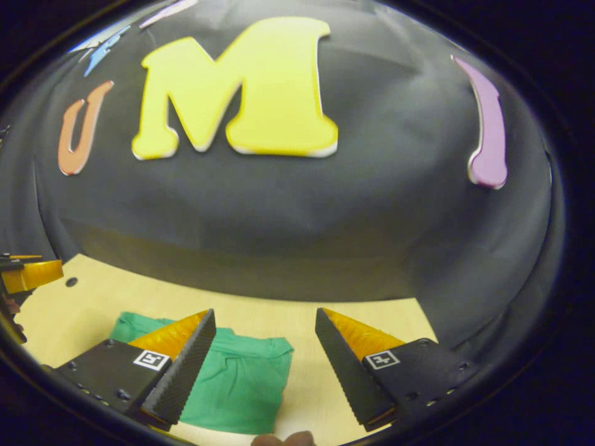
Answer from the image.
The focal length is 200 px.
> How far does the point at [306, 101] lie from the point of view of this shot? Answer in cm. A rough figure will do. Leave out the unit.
22
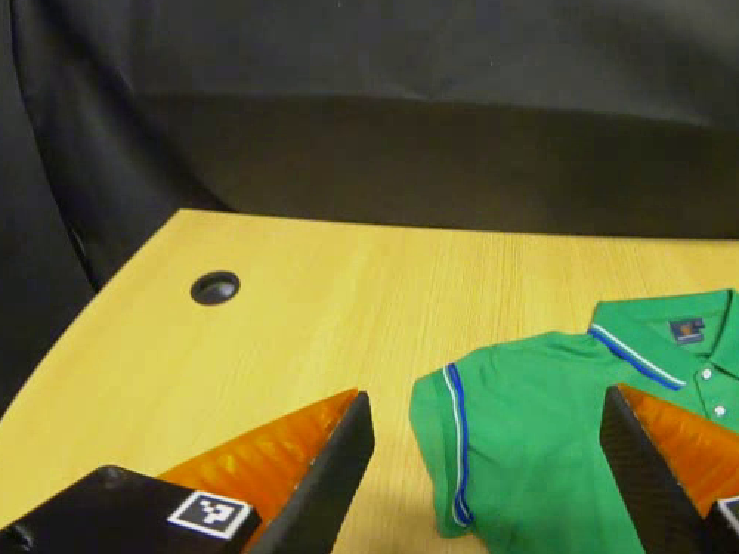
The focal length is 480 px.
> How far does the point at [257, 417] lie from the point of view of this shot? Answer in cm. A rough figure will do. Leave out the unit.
35
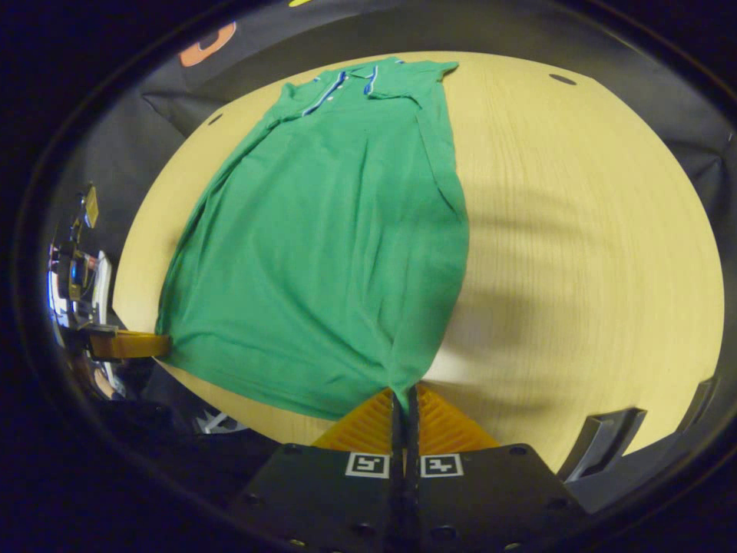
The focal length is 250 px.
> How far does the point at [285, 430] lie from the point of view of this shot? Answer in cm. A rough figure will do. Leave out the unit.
16
